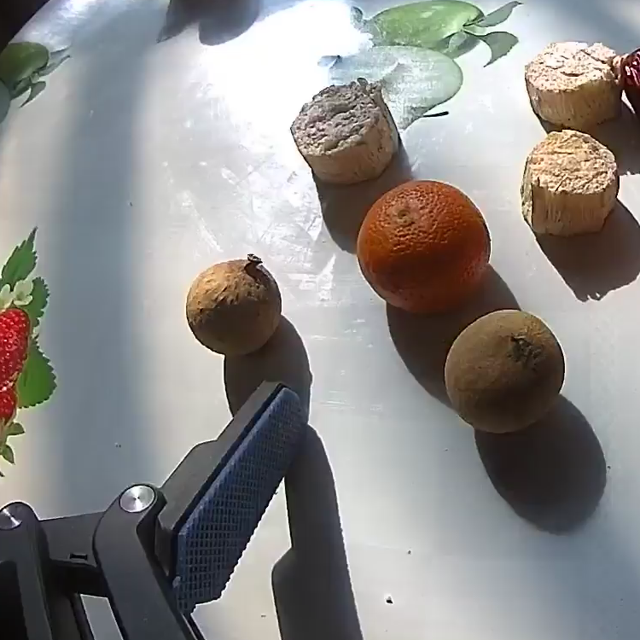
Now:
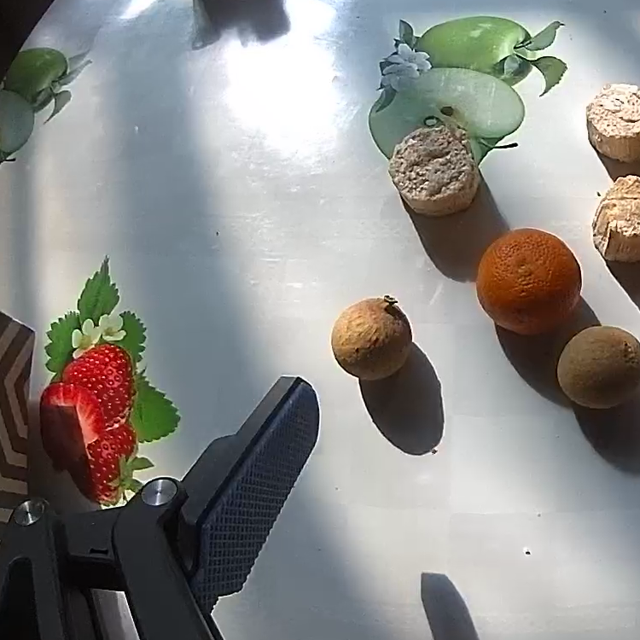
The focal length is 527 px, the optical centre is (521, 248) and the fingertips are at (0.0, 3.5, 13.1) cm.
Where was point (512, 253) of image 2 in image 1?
[394, 203]
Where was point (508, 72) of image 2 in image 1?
[452, 46]
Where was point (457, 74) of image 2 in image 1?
[398, 50]
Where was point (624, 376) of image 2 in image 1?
[529, 386]
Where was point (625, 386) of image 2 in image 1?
[532, 400]
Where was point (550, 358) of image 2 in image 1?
[443, 349]
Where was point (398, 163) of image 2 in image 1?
[300, 120]
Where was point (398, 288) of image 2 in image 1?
[286, 258]
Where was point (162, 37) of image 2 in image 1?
[135, 34]
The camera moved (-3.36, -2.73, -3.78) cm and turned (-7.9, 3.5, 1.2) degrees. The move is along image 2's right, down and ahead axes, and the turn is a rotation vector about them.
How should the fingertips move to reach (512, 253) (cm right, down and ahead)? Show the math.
Same point in image 1: (394, 203)
Lens distortion: small
With the camera's turn undone = (394, 203) rotated by (7.9, -3.5, -1.2) degrees = (354, 130)
Shift in x = 354 − 512 = -158 px
Pixels from centre = 354 − 521 = -167 px
Depth = (focal length × move right − pixels from centre × move ahead) / shift = (527 × (-3.36) − (-167) × (-3.78)) / (-158) = (-1770.72 − 631.26) / (-158) = -2401.98 / (-158) = 15.2 cm
Right of the camera = (x − centre x) × depth / focal length = (512 − 521) × 15.2 / 527 = -0.3 cm
Down from the camera = (y − centre y) × depth / focal length = (253 − 248) × 15.2 / 527 = 0.1 cm
Offset = (right, down, depth) − fingertips = (-0.3, 0.1, 15.2) − (0.0, 3.5, 13.1) = (-0.3, -3.4, 2.1) cm
Between the fingers? no
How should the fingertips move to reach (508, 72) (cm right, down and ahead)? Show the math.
Same point in image 1: (452, 46)
Lens distortion: small
With the camera's turn undone = (452, 46) rotated by (7.9, -3.5, -1.2) degrees = (408, -43)
Shift in y = -43 − 72 = -115 px
Pixels from centre = -43 − 248 = -291 px
Depth = (focal length × move down − pixels from centre × move ahead) / shift = (527 × (-2.73) − (-291) × (-3.78)) / (-115) = (-1438.71 − 1099.98) / (-115) = -2538.69 / (-115) = 22.1 cm
Right of the camera ≈ -0.6 cm
Down from the camera ≈ -7.7 cm
Offset = (right, down, depth) − fingertips = (-0.6, -7.7, 22.1) − (0.0, 3.5, 13.1) = (-0.6, -11.2, 9.0) cm
Between the fingers? no
